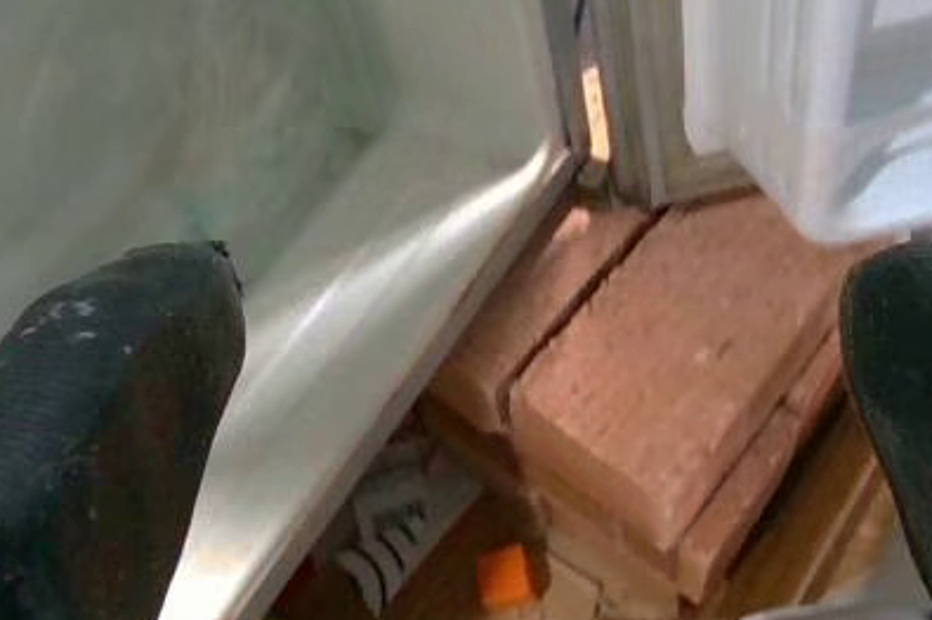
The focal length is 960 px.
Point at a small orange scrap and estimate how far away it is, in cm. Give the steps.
Location: (506, 571)
Endpoints: (497, 549), (516, 605)
Size in pixels = sqrt((516 - 497)**2 + (605 - 549)**2) = 59 px
Actual size ~ 3.4 cm
Depth = focal length * actual size / size in pixels = 960 * 3.4 / 59 = 55.3 cm
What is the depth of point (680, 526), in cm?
44.2
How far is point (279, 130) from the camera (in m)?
0.441
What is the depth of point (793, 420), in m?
0.496
